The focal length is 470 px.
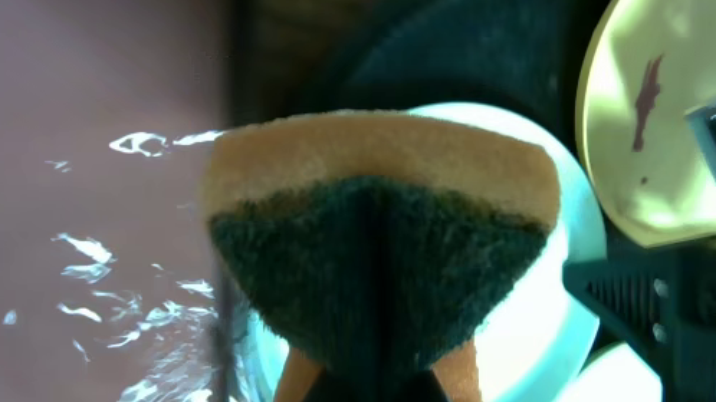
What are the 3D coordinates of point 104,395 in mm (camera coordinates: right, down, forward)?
(-106, 82, 197)

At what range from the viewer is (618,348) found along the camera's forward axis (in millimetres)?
268

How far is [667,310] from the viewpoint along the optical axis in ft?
0.59

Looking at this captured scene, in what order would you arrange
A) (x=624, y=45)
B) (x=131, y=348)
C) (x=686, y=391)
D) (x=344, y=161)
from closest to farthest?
(x=344, y=161)
(x=686, y=391)
(x=131, y=348)
(x=624, y=45)

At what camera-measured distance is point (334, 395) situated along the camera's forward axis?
0.228 feet

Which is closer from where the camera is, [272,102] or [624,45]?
[272,102]

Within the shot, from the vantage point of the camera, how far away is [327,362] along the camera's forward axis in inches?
2.74

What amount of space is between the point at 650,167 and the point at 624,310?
100mm

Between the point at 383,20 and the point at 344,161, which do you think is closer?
the point at 344,161

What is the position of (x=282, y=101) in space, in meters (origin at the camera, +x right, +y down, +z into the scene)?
(-0.032, -0.042, 0.198)

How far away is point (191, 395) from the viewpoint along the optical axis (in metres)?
0.21

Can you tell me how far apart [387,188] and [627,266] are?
18.5cm

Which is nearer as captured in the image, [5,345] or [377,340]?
[377,340]

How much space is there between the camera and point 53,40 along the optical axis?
171 mm

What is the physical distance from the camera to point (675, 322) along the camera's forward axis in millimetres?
175

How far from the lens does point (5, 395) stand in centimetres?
18.6

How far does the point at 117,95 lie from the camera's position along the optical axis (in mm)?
180

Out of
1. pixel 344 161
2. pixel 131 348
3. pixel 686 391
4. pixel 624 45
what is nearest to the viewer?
pixel 344 161

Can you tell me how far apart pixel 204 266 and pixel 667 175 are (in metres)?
0.26

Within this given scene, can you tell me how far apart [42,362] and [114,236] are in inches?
2.28

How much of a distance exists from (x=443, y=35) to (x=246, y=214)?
17.8 centimetres

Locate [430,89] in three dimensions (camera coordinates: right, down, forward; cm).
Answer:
(3.4, -5.2, 21.8)

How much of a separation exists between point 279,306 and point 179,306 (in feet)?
0.49
